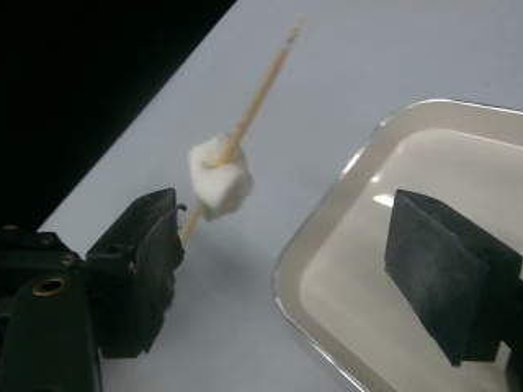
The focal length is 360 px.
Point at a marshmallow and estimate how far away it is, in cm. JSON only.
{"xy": [223, 183], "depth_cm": 9.7}
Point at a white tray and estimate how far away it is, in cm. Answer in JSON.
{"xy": [502, 160], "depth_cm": 18.2}
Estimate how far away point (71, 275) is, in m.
0.070
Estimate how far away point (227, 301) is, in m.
0.232
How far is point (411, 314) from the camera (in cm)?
16.9
